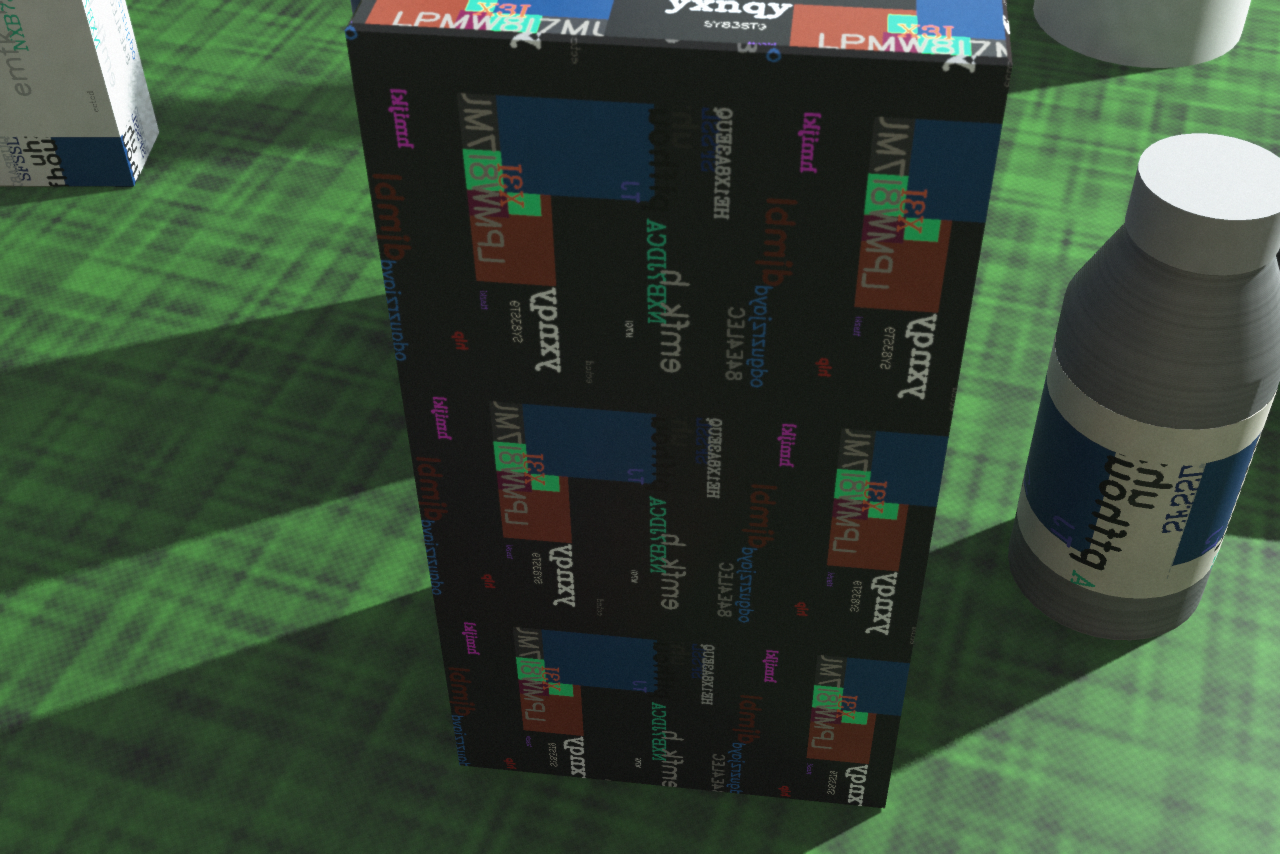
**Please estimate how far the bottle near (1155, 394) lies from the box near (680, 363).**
115 millimetres

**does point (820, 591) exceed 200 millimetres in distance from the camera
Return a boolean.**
True

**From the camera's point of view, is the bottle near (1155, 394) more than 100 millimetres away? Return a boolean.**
True

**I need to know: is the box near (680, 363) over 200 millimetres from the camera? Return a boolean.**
True

